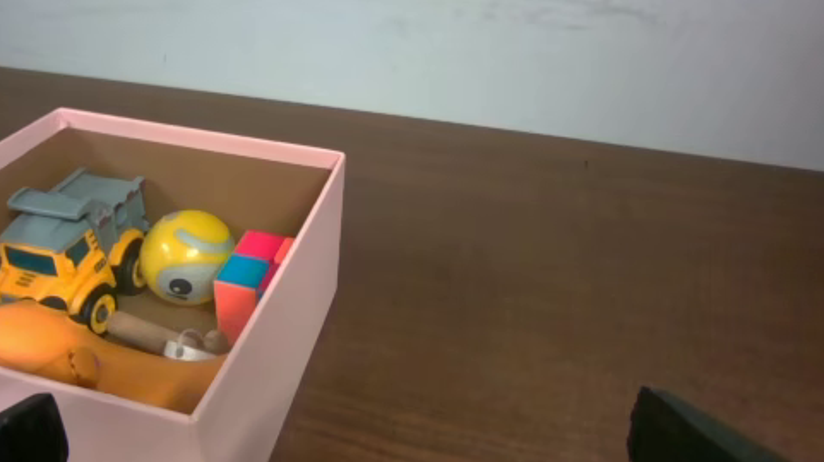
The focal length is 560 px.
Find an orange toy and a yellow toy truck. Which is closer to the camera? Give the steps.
Orange toy: at (23, 336), depth ≈ 23.5 cm
Yellow toy truck: at (72, 238), depth ≈ 29.7 cm
Comparison: 23.5 < 29.7
Closer: orange toy
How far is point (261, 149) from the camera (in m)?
0.32
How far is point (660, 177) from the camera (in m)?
0.53
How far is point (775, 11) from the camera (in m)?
0.48
